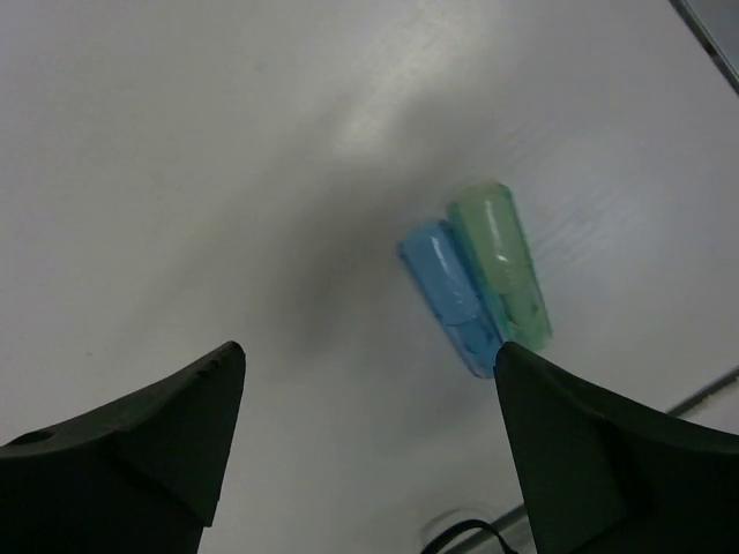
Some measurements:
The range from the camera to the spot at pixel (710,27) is 18 cm.
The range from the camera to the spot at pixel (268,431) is 26 cm.
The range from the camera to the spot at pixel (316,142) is 20 cm.
